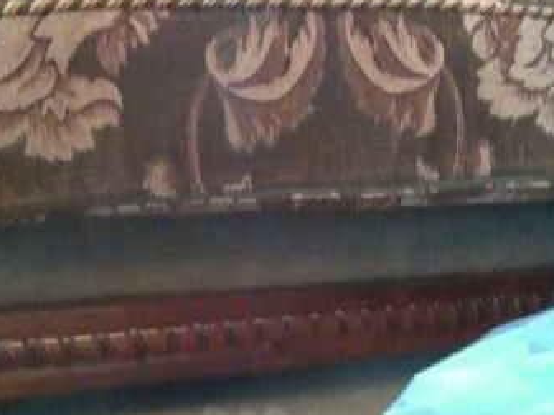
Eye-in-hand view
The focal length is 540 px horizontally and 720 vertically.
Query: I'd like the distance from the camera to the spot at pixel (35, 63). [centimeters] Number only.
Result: 50.9
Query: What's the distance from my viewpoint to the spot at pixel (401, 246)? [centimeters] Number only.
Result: 76.4
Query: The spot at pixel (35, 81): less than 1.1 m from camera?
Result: yes
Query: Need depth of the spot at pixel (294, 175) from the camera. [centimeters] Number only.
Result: 60.6
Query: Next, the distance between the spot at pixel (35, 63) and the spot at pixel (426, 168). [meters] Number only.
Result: 0.439
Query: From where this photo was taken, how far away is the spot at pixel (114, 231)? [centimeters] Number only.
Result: 61.7
